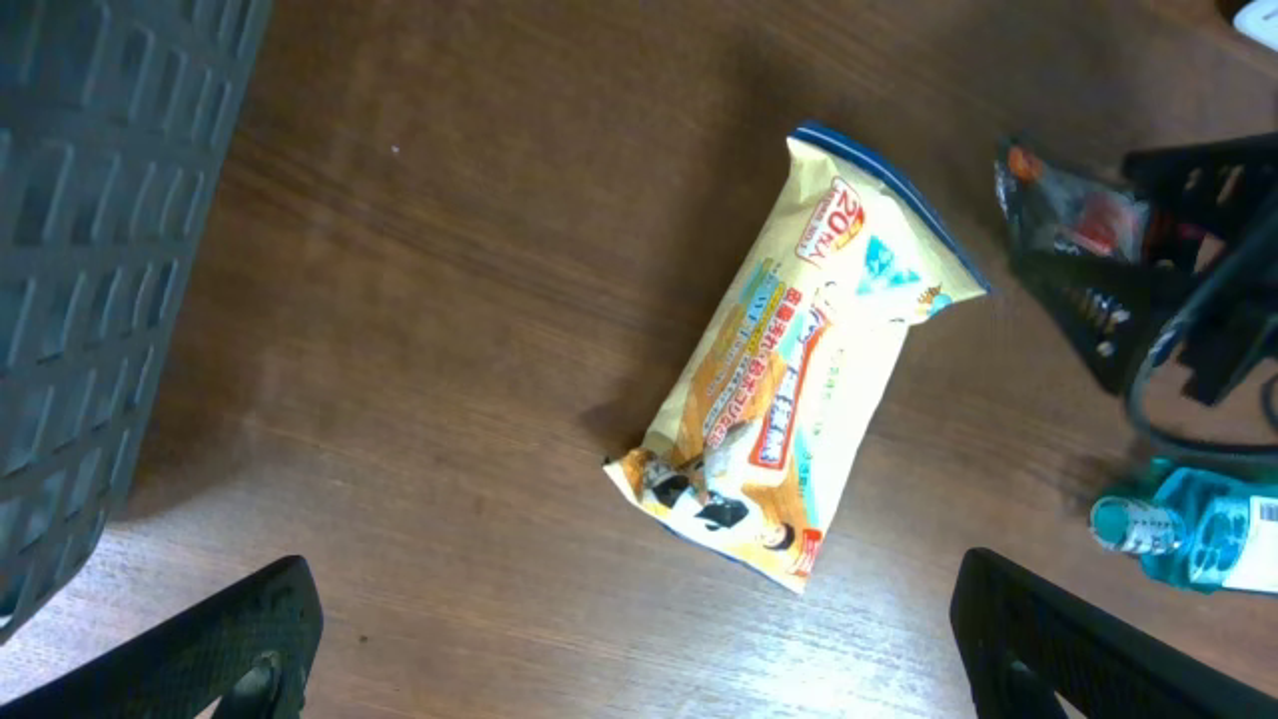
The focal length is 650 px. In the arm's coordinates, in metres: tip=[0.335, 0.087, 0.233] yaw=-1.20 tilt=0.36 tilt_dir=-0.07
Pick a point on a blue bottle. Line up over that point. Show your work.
Blue bottle: at (1201, 532)
Where the gripper would land: (566, 363)
Error right in the image ~ 0.359 m
Error up in the image ~ -0.099 m
Image right, in the arm's axes = (cos(yaw), sin(yaw)) = (cos(-1.20), sin(-1.20)) = (0.362, -0.932)
Image up, in the arm's axes = (-sin(yaw), cos(yaw)) = (0.932, 0.362)
Move = error right * image right + error up * image up = 0.359 * (0.362, -0.932) + (-0.099) * (0.932, 0.362) = (0.038, -0.370) m
Goal = tip + move = (0.335, 0.087) + (0.038, -0.370) = (0.373, -0.283) m
Distance to move = sqrt(0.038**2 + (-0.370)**2) = 0.372 m
Lined up before the move (within 0.02 m)? 0.372 >= 0.02, so no
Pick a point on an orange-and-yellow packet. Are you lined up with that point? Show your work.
Orange-and-yellow packet: at (853, 268)
Where the gripper would land: (566, 363)
Error right in the image ~ 0.134 m
Error up in the image ~ 0.049 m
Image right, in the arm's axes = (cos(yaw), sin(yaw)) = (cos(-1.20), sin(-1.20)) = (0.362, -0.932)
Image up, in the arm's axes = (-sin(yaw), cos(yaw)) = (0.932, 0.362)
Move = error right * image right + error up * image up = 0.134 * (0.362, -0.932) + 0.049 * (0.932, 0.362) = (0.094, -0.107) m
Goal = tip + move = (0.335, 0.087) + (0.094, -0.107) = (0.429, -0.020) m
Distance to move = sqrt(0.094**2 + (-0.107)**2) = 0.142 m
Lined up (within 0.02 m)? 0.142 >= 0.02, so no
